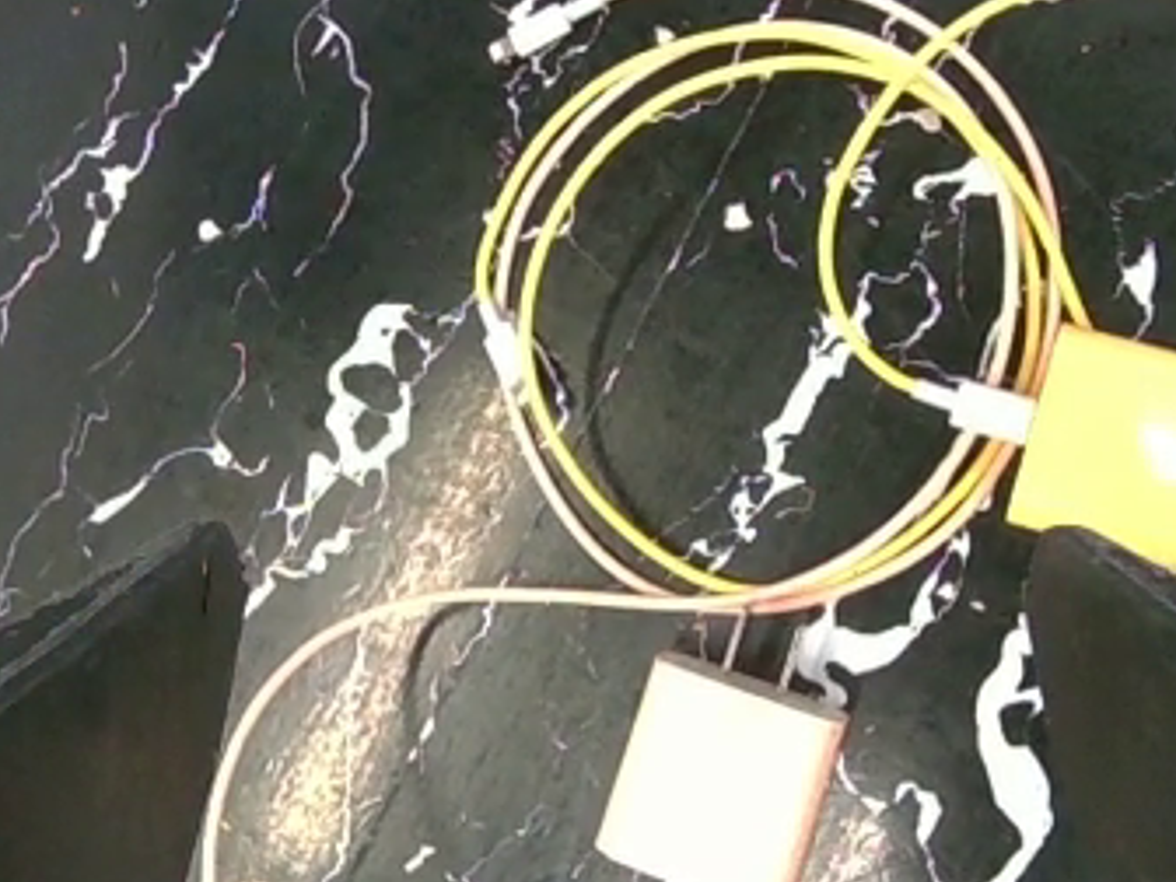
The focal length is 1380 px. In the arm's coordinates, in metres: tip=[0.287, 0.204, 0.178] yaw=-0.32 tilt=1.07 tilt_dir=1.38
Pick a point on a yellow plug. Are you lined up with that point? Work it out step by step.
Yellow plug: pixel (1142, 446)
Going straight down, the gripper lands at: (802, 591)
Error right in the picture ≈ 0.070 m
Error up in the picture ≈ 0.026 m
Picture right, in the arm's axes = (cos(yaw), sin(yaw)) = (cos(-0.32), sin(-0.32)) = (0.949, -0.315)
Picture up, in the arm's axes = (-sin(yaw), cos(yaw)) = (0.315, 0.949)
Move = error right × picture right + error up × picture up = 0.070 × (0.949, -0.315) + 0.026 × (0.315, 0.949) = (0.075, 0.003) m
New position = tip + move = (0.287, 0.204) + (0.075, 0.003) = (0.362, 0.207) m
Length of the move = √(0.075² + 0.003²) = 0.075 m
Lined up (within 0.02 m)? 0.075 ≥ 0.02, so no
